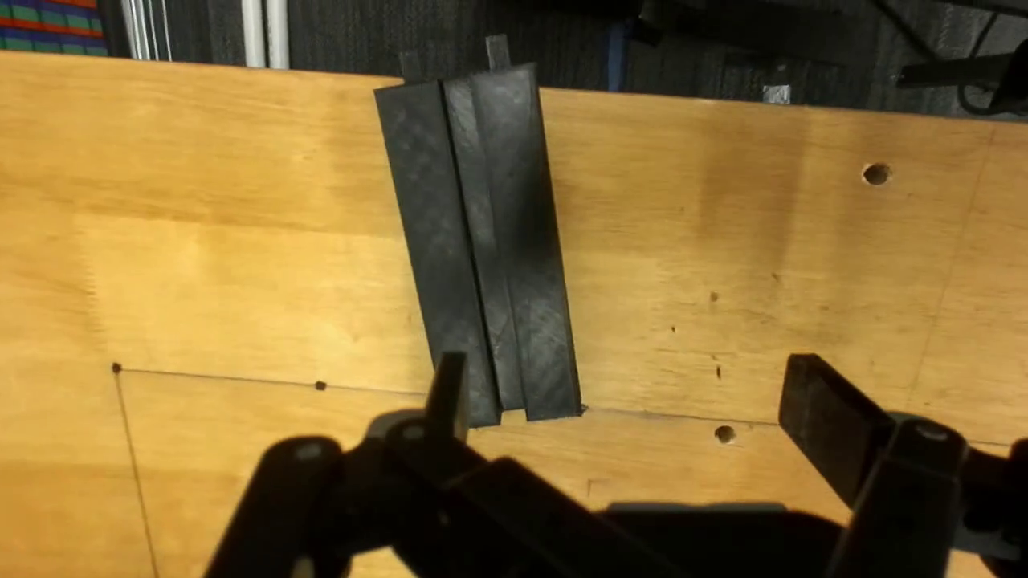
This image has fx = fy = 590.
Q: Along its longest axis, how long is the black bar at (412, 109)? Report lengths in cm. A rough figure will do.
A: 15 centimetres
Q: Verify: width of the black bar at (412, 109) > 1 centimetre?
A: Yes
